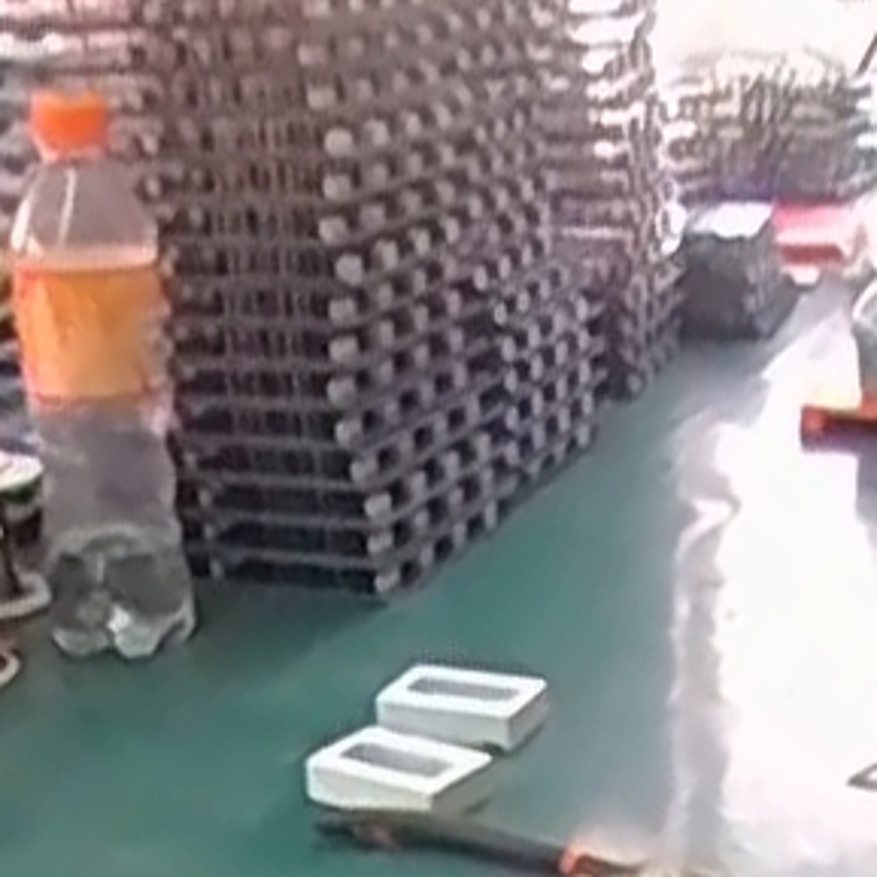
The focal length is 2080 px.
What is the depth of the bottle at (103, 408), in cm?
91.9
